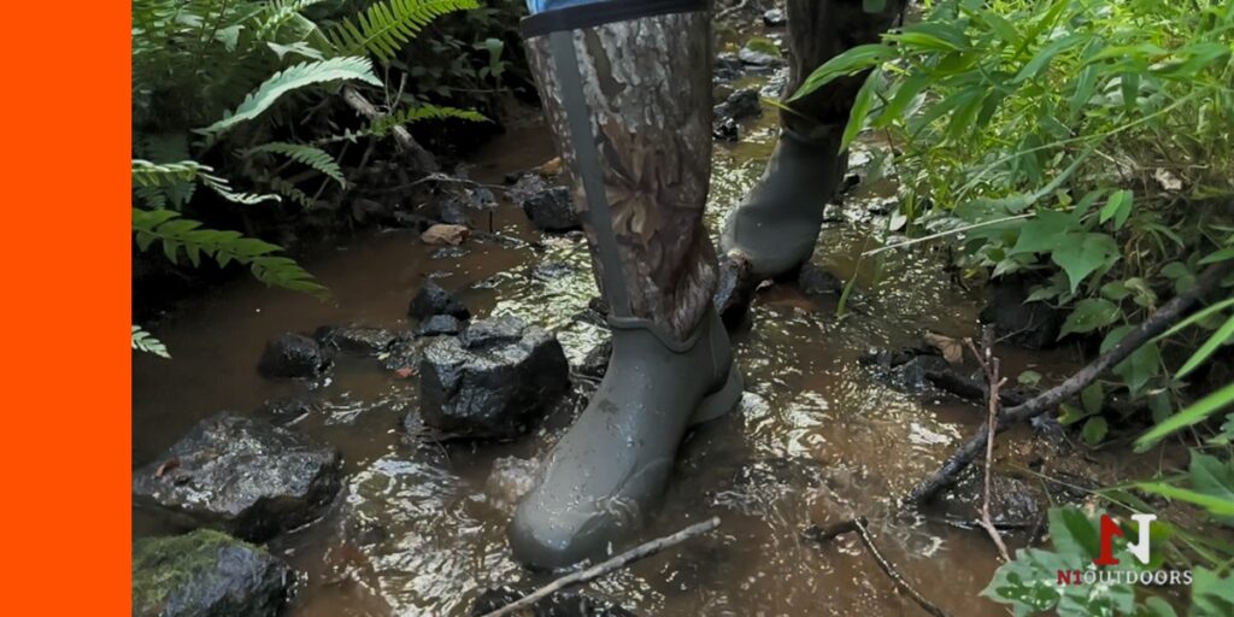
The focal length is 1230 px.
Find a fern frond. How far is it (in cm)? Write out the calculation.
Position in the image: (219, 250)
Opposite edges: (134, 219), (325, 292)
Size in pixels = √((325 - 134)² + (292 - 219)²) = 204 px
Actual size ≈ 21.5 cm
Distance from the camera = focal length · actual size / size in pixels = 1230 · 21.5 / 204 = 129.6 cm
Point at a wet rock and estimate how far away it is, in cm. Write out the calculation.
Position in the image: (240, 477)
Opposite edges: (134, 480), (341, 475)
Size in pixels = √((341 - 134)² + (480 - 475)²) = 207 px
Actual size ≈ 22.1 cm
Distance from the camera = focal length · actual size / size in pixels = 1230 · 22.1 / 207 = 131.3 cm
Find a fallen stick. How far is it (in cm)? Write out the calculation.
Position in the image: (1070, 383)
Opposite edges: (905, 500), (1223, 272)
Size in pixels = √((1223 - 905)² + (500 - 272)²) = 391 px
Actual size ≈ 38.8 cm
Distance from the camera = focal length · actual size / size in pixels = 1230 · 38.8 / 391 = 122.1 cm
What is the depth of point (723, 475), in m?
1.364
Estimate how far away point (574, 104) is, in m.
1.302
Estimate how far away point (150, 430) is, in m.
1.449
